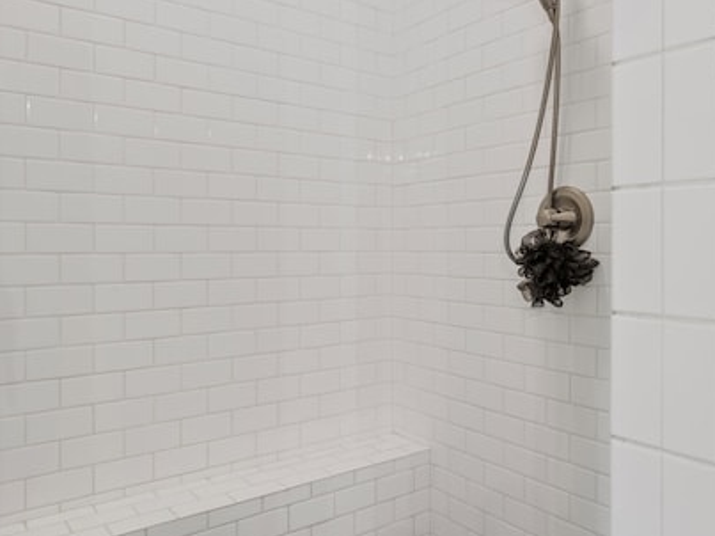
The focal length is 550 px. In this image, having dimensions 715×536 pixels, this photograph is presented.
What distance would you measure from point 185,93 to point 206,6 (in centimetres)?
28

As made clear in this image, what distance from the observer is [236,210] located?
69.1 inches

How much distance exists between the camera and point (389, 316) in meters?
2.05

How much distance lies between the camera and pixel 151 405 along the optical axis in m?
1.62

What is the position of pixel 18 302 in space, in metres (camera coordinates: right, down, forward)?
(-0.85, 0.09, 1.45)

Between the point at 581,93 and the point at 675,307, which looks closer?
the point at 675,307

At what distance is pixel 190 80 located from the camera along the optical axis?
5.48 feet

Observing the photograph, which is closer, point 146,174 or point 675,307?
point 675,307

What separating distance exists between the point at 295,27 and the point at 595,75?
999 mm

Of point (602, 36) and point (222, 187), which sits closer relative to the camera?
point (602, 36)

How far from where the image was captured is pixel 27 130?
1.45 meters

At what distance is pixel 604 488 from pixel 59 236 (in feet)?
5.10

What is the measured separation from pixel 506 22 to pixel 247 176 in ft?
3.03

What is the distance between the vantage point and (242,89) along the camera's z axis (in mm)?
1758

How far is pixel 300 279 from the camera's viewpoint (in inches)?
74.0

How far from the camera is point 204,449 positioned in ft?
5.58

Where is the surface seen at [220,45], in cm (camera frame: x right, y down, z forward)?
(-42, -69, 172)

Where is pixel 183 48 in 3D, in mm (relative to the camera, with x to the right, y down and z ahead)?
(-510, -650, 1656)

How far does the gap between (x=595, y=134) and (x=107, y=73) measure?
1.32 meters

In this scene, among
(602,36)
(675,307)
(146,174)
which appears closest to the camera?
(675,307)

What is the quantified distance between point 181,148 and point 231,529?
3.56ft

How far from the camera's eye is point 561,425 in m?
1.48

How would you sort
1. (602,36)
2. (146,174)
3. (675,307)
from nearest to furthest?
1. (675,307)
2. (602,36)
3. (146,174)
